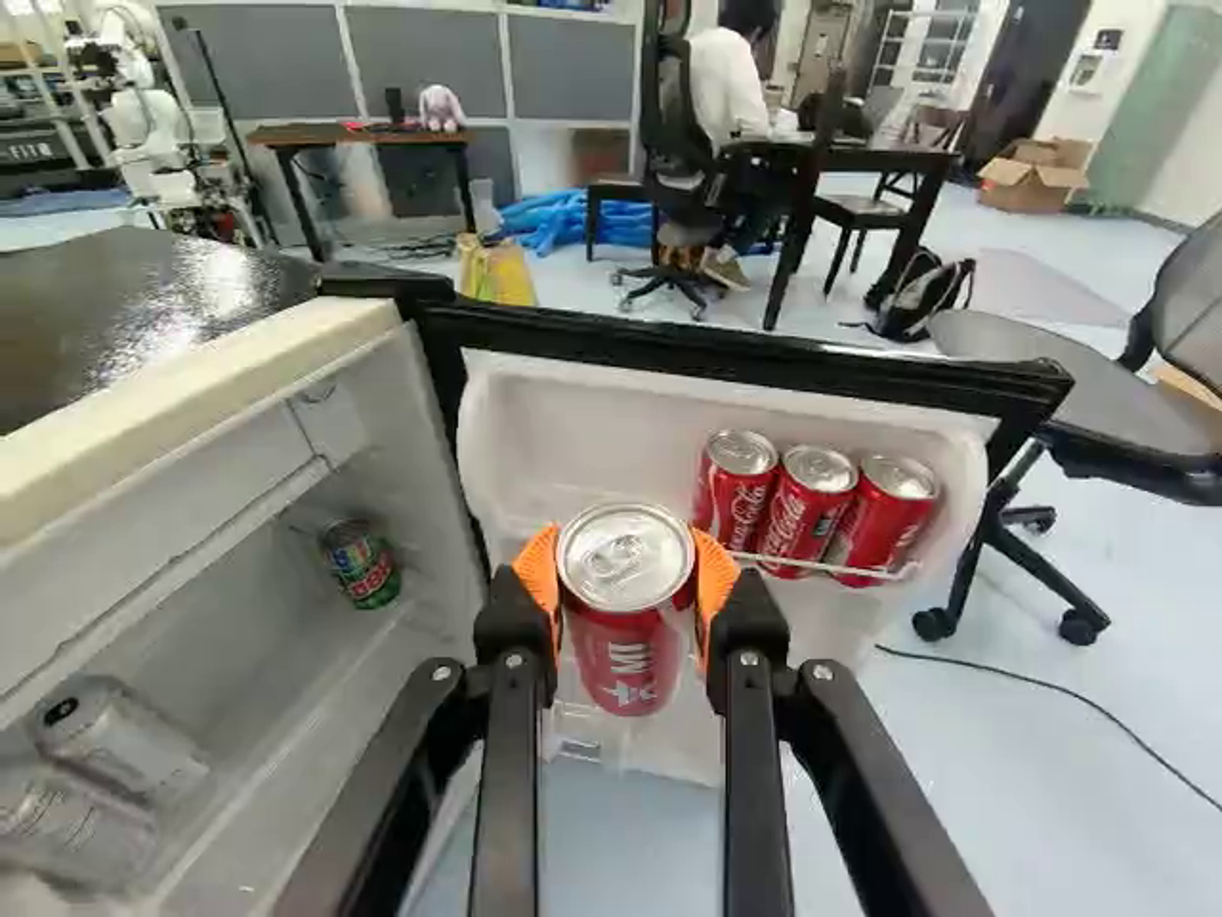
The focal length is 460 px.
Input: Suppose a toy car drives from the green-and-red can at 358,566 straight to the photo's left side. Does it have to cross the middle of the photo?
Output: no
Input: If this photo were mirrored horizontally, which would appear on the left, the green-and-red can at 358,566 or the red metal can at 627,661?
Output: the red metal can
